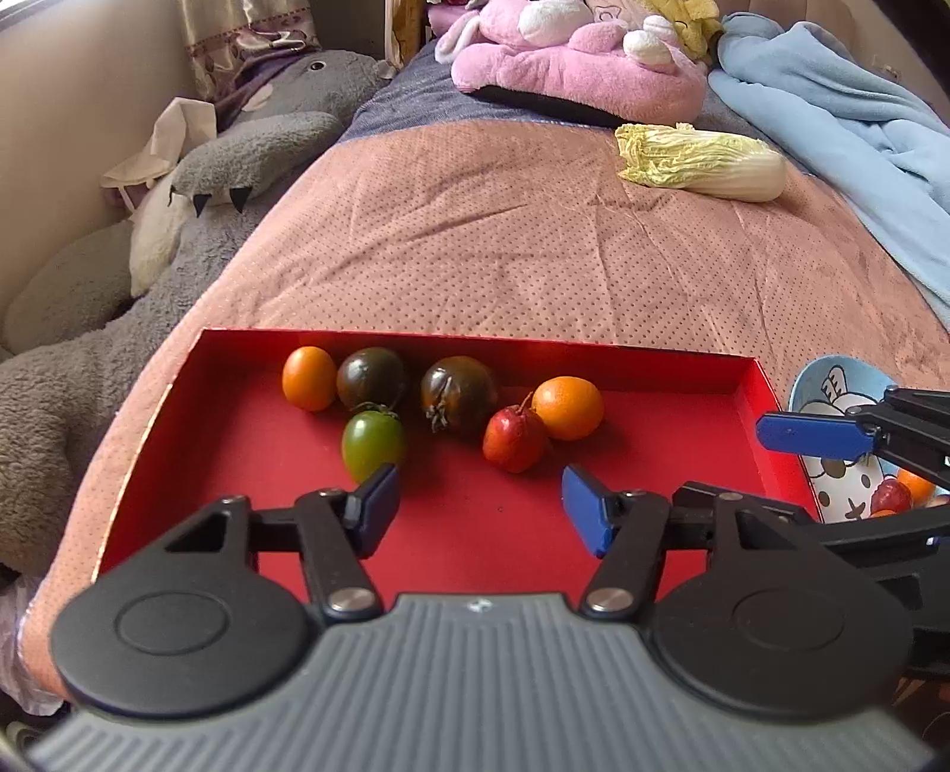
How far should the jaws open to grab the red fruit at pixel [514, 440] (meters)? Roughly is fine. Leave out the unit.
0.03

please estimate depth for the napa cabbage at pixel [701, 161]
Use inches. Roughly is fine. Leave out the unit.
15

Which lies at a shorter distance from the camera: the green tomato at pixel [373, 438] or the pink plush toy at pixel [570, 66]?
green tomato

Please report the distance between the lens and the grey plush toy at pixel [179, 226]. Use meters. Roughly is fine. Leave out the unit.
0.62

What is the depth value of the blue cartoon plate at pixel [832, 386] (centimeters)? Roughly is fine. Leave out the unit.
25

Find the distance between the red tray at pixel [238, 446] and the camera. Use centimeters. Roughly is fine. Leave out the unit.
21

